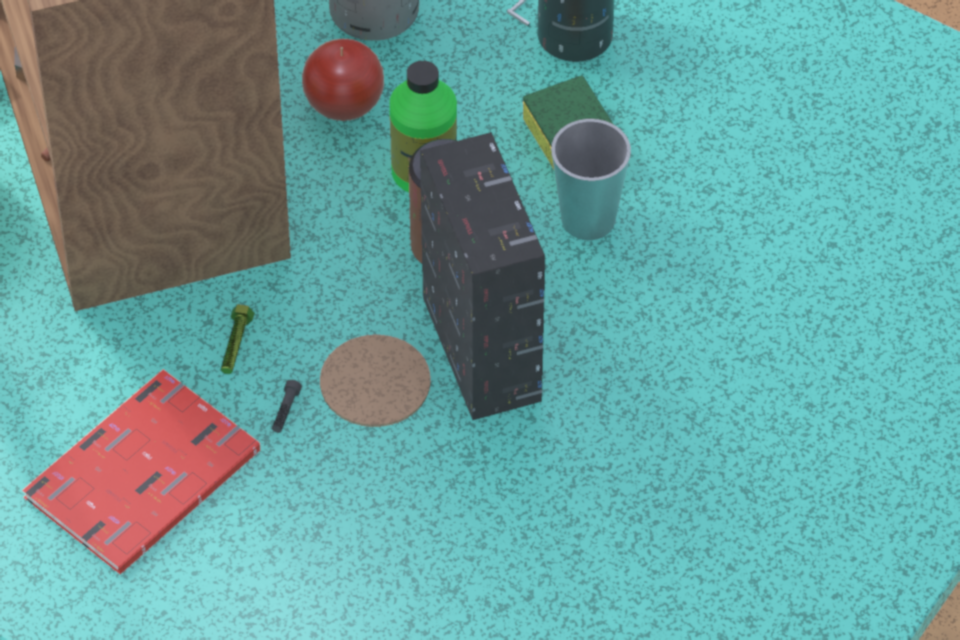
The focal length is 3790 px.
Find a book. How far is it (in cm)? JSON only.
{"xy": [141, 471], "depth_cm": 338.3}
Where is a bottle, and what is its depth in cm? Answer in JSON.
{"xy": [419, 116], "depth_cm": 350.1}
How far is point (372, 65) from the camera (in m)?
3.599
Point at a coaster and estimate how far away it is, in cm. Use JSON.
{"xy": [375, 380], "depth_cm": 345.2}
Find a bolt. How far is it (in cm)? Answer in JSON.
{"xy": [286, 404], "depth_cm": 342.6}
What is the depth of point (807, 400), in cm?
344.4
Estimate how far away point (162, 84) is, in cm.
329.0
